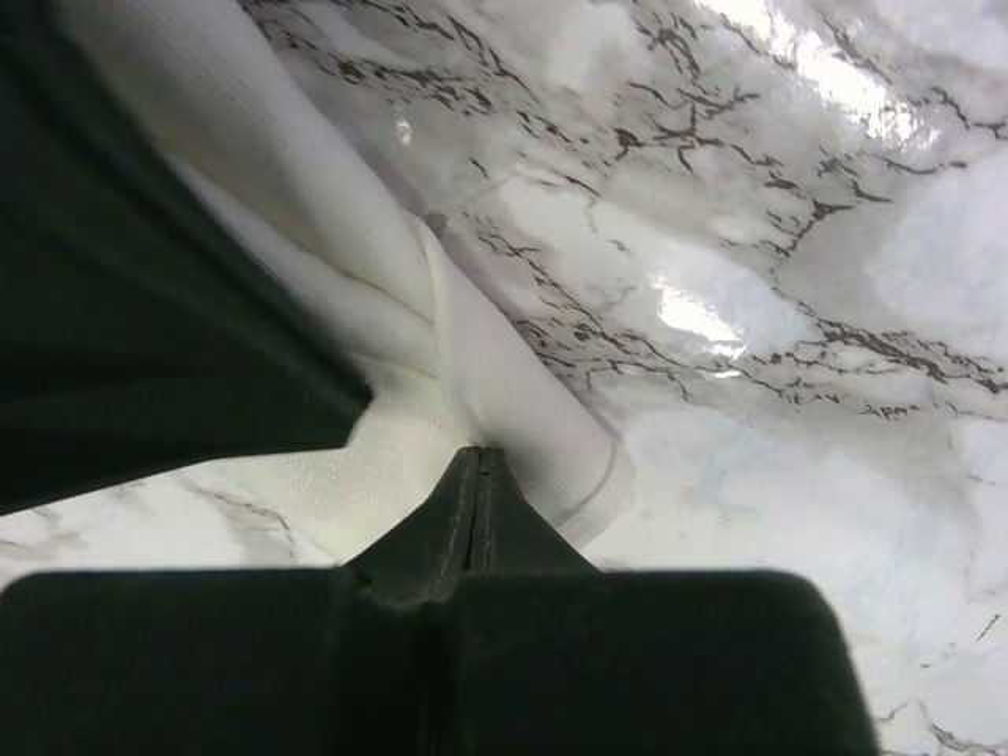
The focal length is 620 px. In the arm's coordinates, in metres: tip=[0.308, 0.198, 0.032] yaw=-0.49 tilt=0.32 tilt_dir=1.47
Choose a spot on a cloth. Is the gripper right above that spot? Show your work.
Cloth: at (457, 378)
Spot straight below the gripper: (492, 421)
Error right in the picture ~ -0.006 m
Error up in the picture ~ 0.022 m
Picture right, in the arm's axes = (cos(yaw), sin(yaw)) = (cos(-0.49), sin(-0.49)) = (0.882, -0.471)
Picture up, in the arm's axes = (-sin(yaw), cos(yaw)) = (0.471, 0.882)
Move = error right * picture right + error up * picture up = -0.006 * (0.882, -0.471) + 0.022 * (0.471, 0.882) = (0.005, 0.022) m
Goal = tip + move = (0.308, 0.198) + (0.005, 0.022) = (0.313, 0.220) m
Distance to move = sqrt(0.005**2 + 0.022**2) = 0.023 m
Lined up (within 0.02 m)? 0.023 >= 0.02, so no
